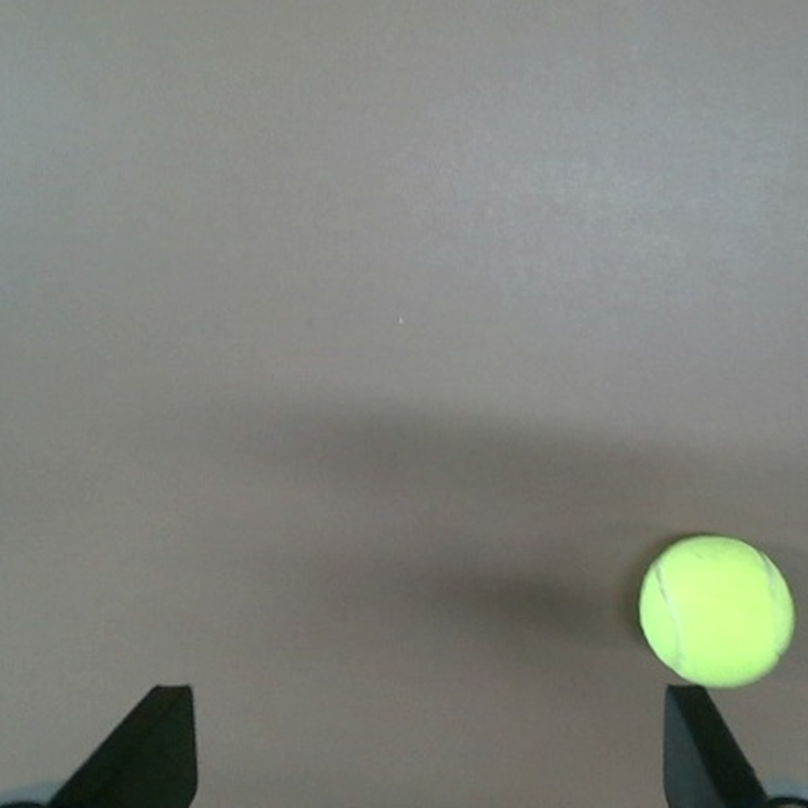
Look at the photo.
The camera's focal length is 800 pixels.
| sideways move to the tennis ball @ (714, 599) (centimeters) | right: 10.7 |
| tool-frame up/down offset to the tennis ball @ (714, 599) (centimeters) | down: 3.6 |
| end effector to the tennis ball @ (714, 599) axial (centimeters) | 16.4 |
